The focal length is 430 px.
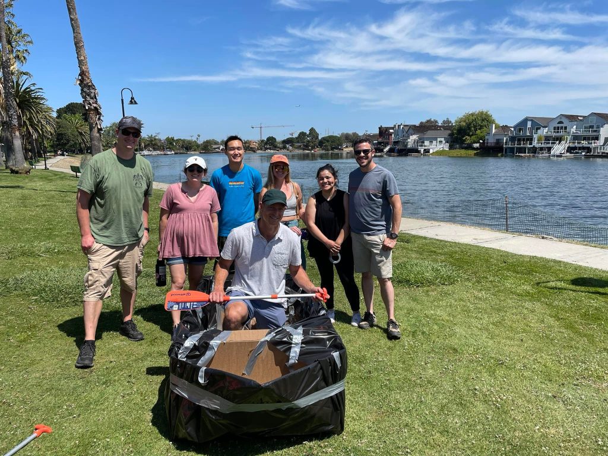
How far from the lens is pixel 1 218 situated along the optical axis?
422 inches

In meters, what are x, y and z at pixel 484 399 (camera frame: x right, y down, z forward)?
(1.36, 1.29, 3.26)

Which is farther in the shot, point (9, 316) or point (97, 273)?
point (9, 316)

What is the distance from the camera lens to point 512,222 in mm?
15172

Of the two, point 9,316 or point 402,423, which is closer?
point 402,423

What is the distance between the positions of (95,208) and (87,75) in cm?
1291

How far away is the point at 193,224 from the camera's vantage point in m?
4.14

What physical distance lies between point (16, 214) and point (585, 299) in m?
12.7

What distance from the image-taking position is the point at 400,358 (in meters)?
3.95

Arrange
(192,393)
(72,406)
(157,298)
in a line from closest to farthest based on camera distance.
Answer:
(192,393)
(72,406)
(157,298)

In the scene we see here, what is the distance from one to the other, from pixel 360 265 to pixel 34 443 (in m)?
3.14

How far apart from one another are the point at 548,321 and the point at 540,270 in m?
2.20

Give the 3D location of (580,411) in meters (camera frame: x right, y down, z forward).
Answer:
(1.98, 1.31, 3.10)

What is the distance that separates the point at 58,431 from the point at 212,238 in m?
2.02

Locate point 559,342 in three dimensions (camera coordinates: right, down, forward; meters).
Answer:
(2.49, 1.11, 4.23)

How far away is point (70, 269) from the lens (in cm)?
655

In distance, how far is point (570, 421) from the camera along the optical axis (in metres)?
2.99

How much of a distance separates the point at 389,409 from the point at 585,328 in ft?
8.93

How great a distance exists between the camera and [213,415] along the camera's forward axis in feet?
8.38

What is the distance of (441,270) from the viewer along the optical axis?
6.55 m

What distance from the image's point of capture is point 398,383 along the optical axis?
350cm

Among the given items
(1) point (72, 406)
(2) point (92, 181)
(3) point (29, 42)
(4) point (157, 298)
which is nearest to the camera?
(1) point (72, 406)

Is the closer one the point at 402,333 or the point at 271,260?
the point at 271,260
